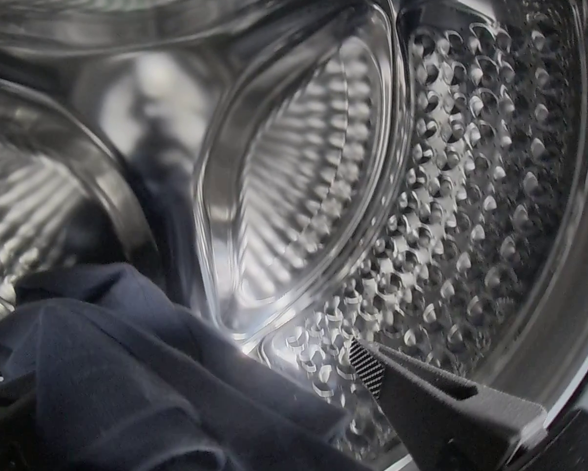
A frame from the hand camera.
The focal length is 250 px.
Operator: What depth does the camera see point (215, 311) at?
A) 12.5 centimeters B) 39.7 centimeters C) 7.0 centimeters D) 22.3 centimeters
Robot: D)
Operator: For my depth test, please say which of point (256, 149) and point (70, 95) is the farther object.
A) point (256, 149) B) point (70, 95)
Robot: A)
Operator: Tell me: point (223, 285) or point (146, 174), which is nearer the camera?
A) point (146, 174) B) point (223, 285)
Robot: A)
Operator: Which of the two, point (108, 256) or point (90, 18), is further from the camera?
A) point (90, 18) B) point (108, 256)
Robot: B)
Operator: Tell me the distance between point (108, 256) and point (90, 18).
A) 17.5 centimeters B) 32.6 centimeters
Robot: A)
